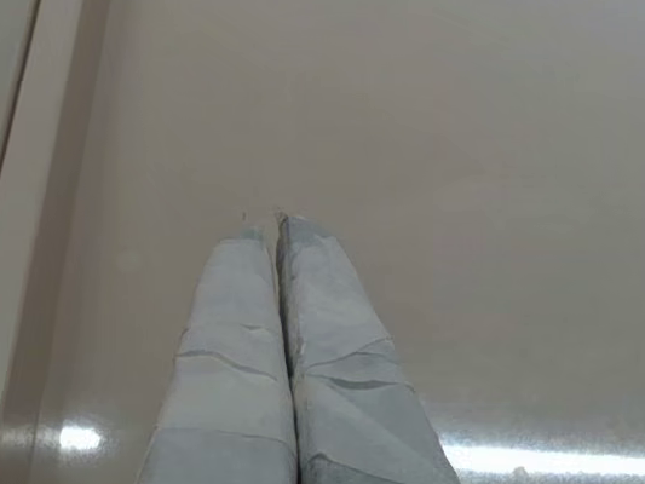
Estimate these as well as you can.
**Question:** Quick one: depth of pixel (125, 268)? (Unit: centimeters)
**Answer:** 24.3

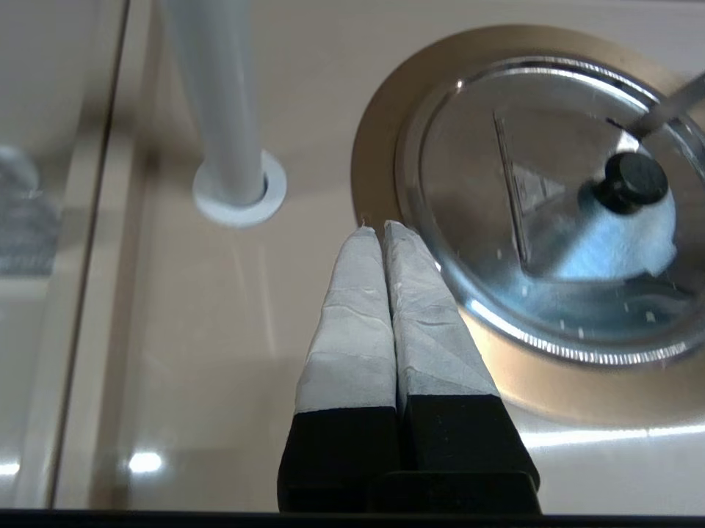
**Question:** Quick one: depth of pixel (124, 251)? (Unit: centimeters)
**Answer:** 26.0

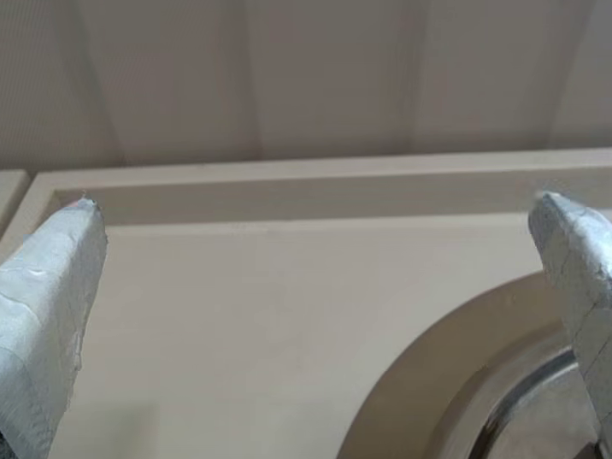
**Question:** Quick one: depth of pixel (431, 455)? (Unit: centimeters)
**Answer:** 19.6

